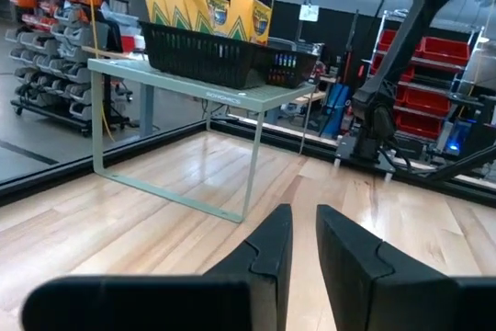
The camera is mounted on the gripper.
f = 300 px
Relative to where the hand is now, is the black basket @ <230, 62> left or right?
Left, I think.
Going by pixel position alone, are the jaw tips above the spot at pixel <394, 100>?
No.
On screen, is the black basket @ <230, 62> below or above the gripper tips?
The black basket @ <230, 62> appears above the gripper tips in the picture.
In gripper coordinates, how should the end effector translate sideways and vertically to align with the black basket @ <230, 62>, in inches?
Move 3 in left and 2 in up.
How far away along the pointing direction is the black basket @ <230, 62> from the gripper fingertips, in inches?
Looks like 10 in.
